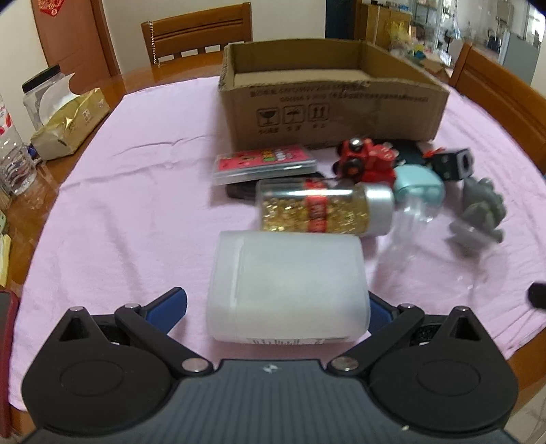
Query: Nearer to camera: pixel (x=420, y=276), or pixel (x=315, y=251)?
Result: Pixel (x=315, y=251).
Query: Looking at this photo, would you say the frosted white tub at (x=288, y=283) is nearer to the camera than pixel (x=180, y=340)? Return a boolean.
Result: True
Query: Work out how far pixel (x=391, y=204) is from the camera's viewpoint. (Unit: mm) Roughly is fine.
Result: 155 mm.
